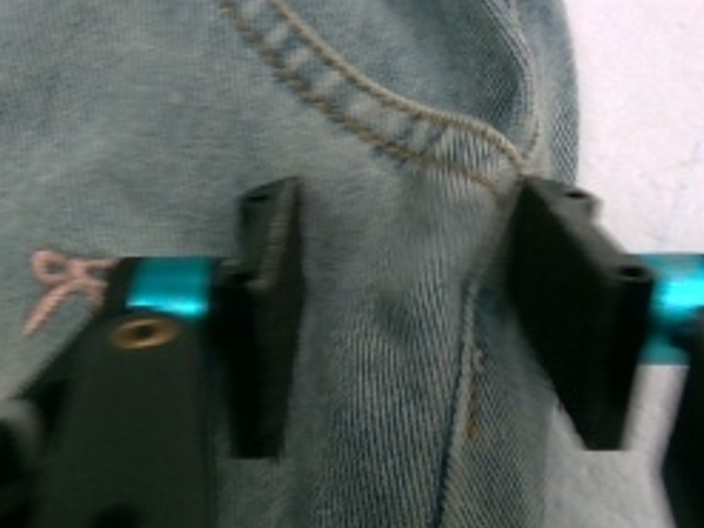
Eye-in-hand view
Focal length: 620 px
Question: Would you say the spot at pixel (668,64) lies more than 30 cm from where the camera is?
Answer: No.

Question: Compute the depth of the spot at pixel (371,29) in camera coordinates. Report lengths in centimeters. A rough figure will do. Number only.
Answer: 12

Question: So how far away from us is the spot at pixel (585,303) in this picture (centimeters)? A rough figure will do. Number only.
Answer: 8

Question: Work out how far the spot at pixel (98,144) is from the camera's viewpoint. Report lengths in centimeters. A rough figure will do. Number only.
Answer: 12

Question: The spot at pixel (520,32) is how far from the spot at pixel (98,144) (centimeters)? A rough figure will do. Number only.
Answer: 8

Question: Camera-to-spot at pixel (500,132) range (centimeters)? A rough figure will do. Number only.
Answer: 11

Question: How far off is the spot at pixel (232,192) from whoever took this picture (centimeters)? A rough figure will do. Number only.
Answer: 11

